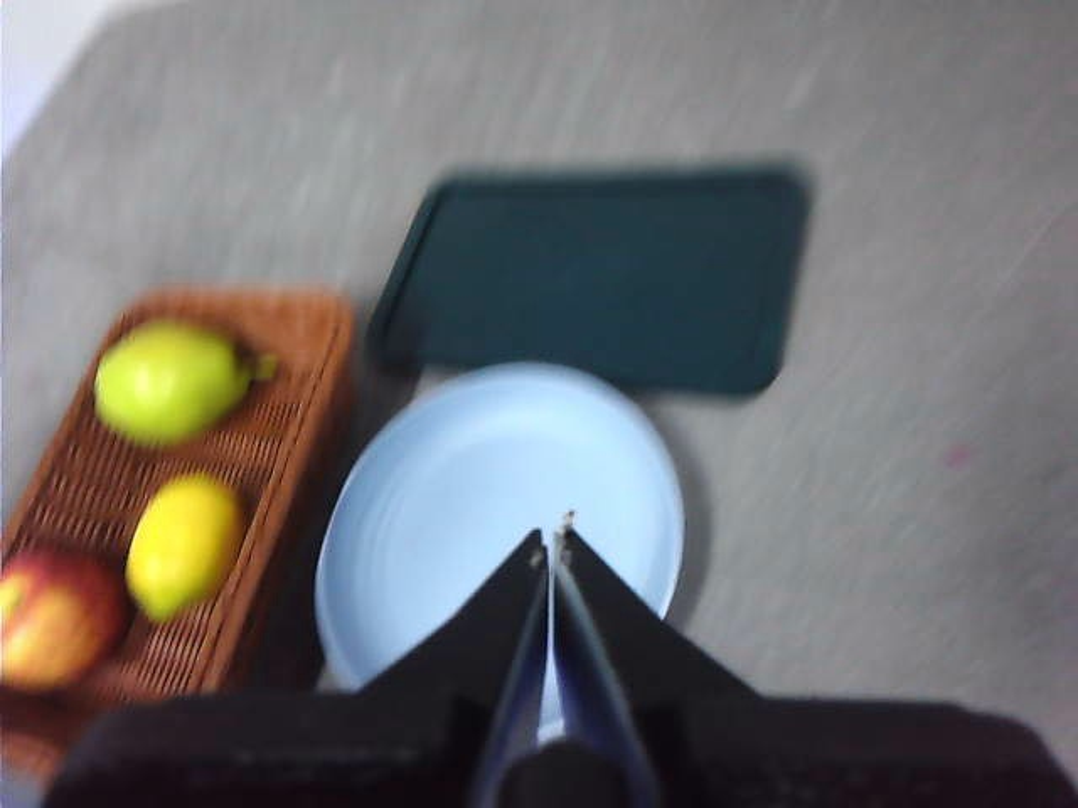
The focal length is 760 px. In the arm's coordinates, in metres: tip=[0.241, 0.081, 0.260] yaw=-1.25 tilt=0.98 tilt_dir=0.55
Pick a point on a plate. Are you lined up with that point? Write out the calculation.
Plate: at (517, 445)
Where the gripper would land, going straight down: (735, 774)
Gap right in the picture ≈ -0.100 m
Gap up in the picture ≈ 0.171 m
Picture right, in the arm's axes = (cos(yaw), sin(yaw)) = (cos(-1.25), sin(-1.25)) = (0.315, -0.949)
Picture up, in the arm's axes = (-sin(yaw), cos(yaw)) = (0.949, 0.315)
Move = gap right · picture right + gap up · picture up = -0.100 · (0.315, -0.949) + 0.171 · (0.949, 0.315) = (0.131, 0.149) m
Target = tip + move = (0.241, 0.081) + (0.131, 0.149) = (0.372, 0.230) m
Length of the move = √(0.131² + 0.149²) = 0.198 m
Lined up (within 0.02 m)? 0.198 ≥ 0.02, so no
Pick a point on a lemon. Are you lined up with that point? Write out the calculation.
Lemon: at (186, 546)
Where the gripper would land, going straight down: (735, 774)
Gap right in the picture ≈ -0.276 m
Gap up in the picture ≈ 0.116 m
Picture right, in the arm's axes = (cos(yaw), sin(yaw)) = (cos(-1.25), sin(-1.25)) = (0.315, -0.949)
Picture up, in the arm's axes = (-sin(yaw), cos(yaw)) = (0.949, 0.315)
Move = gap right · picture right + gap up · picture up = -0.276 · (0.315, -0.949) + 0.116 · (0.949, 0.315) = (0.023, 0.298) m
Target = tip + move = (0.241, 0.081) + (0.023, 0.298) = (0.264, 0.379) m
Length of the move = √(0.023² + 0.298²) = 0.299 m
Lined up (within 0.02 m)? 0.299 ≥ 0.02, so no
